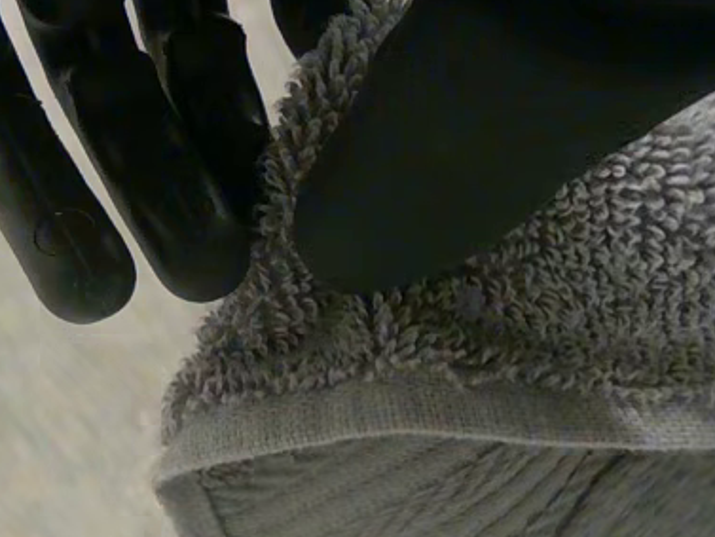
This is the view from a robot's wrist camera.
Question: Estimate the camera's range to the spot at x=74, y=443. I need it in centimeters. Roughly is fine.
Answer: 65 cm

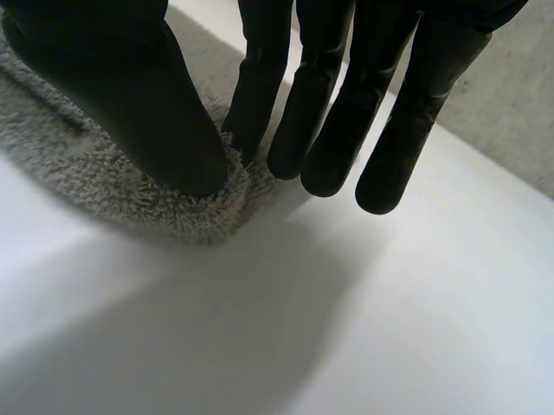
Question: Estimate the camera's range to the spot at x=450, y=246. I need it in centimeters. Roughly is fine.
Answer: 35 cm

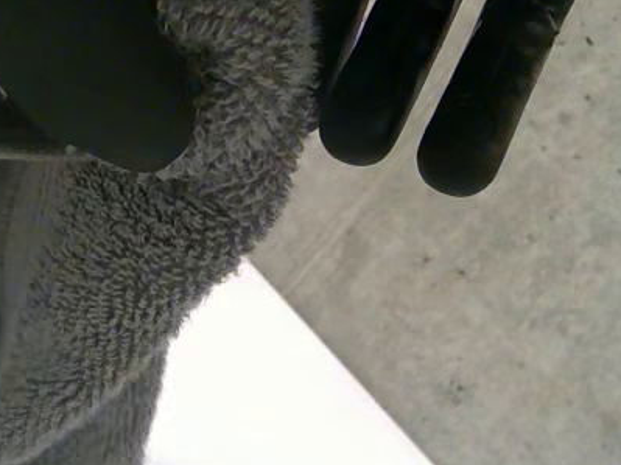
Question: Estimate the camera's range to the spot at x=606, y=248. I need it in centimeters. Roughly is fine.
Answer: 60 cm

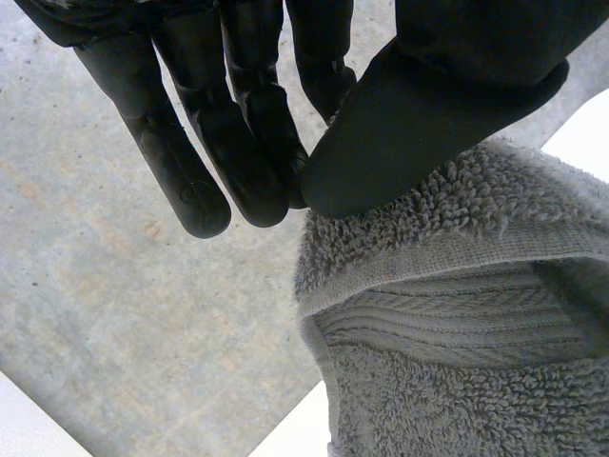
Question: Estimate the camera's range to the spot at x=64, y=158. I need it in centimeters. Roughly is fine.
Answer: 63 cm

